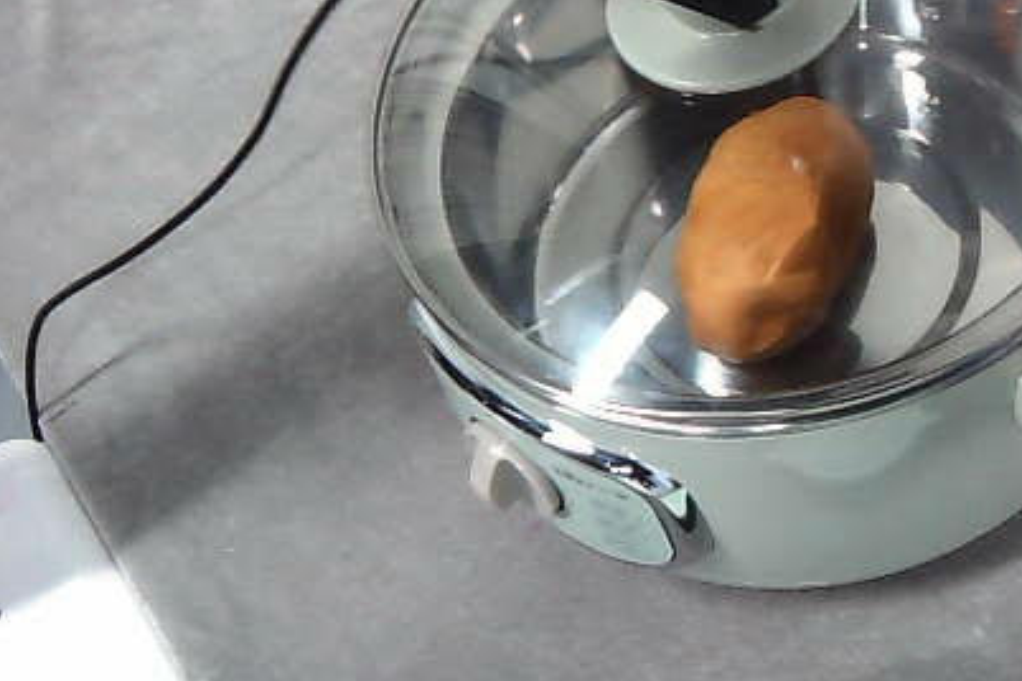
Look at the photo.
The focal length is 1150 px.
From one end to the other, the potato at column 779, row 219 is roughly 91 millimetres.
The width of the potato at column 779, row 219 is 59 millimetres.
